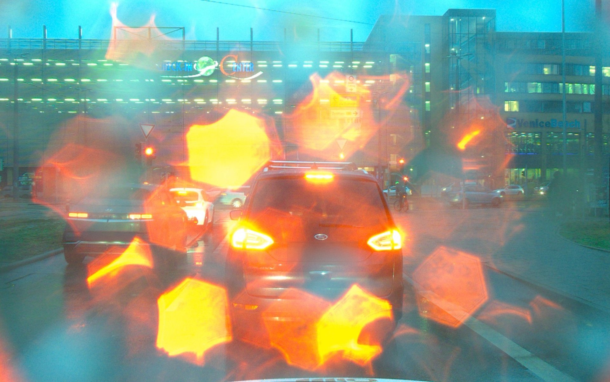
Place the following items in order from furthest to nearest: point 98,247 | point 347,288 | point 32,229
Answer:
point 32,229, point 98,247, point 347,288

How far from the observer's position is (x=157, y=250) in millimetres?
9881

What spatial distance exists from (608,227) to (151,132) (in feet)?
65.7

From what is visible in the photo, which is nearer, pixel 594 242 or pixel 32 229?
pixel 594 242

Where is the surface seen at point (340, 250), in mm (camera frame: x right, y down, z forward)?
(281, 547, 4714)

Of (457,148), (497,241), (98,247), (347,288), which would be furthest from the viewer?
(457,148)

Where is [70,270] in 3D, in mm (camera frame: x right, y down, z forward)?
(-4414, 1441, 9466)

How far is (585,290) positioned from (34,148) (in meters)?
86.0

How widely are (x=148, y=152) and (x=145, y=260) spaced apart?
54.7 feet

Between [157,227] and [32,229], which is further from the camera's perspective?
[32,229]

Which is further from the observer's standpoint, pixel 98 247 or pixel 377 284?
pixel 98 247

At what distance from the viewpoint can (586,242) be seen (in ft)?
40.1

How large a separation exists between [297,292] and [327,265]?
0.35 meters

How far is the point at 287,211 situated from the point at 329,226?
408mm

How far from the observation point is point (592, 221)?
1772 cm

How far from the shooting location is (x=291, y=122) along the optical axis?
27.1 m

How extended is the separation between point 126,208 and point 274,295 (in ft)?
19.5

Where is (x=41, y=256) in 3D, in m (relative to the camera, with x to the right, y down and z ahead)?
(-5.60, 1.35, 10.72)

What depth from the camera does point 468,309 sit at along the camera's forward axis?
691cm

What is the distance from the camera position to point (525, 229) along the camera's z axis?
15455mm

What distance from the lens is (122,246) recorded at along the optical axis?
9.64 meters

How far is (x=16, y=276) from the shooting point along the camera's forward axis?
28.7ft

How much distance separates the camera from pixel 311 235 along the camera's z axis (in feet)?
15.4
